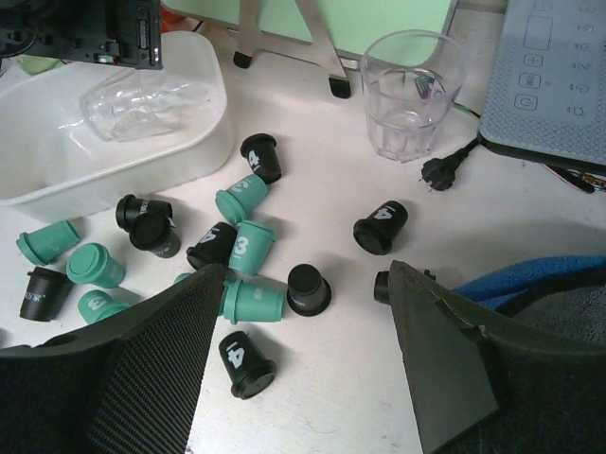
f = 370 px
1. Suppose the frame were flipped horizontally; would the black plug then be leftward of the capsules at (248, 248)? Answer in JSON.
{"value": "yes"}
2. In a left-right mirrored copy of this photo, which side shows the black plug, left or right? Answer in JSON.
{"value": "left"}
